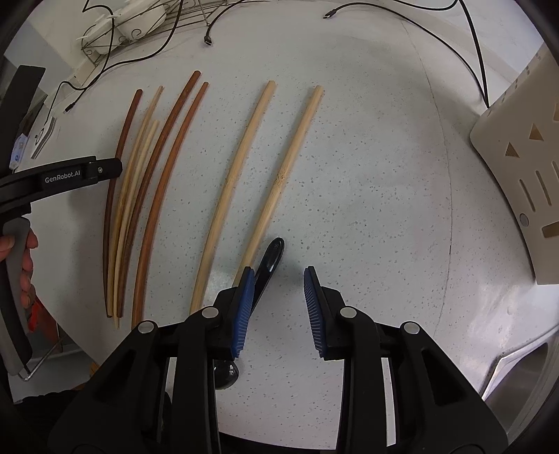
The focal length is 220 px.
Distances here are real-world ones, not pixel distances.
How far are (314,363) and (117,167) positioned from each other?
230 millimetres

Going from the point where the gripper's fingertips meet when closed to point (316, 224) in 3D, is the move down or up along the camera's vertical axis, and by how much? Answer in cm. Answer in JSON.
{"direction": "up", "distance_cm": 3.4}

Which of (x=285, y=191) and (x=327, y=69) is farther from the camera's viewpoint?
(x=327, y=69)

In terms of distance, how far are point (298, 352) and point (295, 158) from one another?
136 mm

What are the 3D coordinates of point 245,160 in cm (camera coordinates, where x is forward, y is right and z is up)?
(15.3, -2.4, 4.5)

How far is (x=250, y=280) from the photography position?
0.353ft

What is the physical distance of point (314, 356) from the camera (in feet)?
0.40

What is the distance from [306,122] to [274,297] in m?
0.13

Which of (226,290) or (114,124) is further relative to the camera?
(114,124)

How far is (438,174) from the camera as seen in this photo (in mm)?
137

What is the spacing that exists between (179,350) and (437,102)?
27.5 centimetres

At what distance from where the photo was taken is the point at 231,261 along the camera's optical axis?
14.0 centimetres

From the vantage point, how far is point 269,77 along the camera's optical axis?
0.17m

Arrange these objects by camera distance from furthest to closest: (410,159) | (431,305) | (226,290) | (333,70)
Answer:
(333,70) → (410,159) → (431,305) → (226,290)

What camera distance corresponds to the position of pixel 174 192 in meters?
0.15

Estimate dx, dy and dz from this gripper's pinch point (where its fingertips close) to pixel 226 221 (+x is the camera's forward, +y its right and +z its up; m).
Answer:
(0.016, -0.036, 0.036)

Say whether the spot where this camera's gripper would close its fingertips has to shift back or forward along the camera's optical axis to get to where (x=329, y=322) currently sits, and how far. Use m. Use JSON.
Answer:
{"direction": "back", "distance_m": 0.056}

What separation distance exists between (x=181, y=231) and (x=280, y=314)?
0.300ft

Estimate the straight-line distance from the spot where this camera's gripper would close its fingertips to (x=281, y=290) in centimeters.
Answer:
0.9

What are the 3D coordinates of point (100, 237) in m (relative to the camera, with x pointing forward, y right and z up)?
(0.155, -0.171, -0.016)

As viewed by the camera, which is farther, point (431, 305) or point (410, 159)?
point (410, 159)

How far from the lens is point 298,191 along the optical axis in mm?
145

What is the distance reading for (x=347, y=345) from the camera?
6.2 cm

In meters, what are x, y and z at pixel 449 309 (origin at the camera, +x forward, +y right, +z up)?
(0.117, 0.135, -0.069)

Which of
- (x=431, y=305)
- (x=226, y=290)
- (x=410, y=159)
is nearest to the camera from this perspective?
(x=226, y=290)

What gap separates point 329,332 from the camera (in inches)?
2.73

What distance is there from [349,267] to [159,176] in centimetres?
16.4
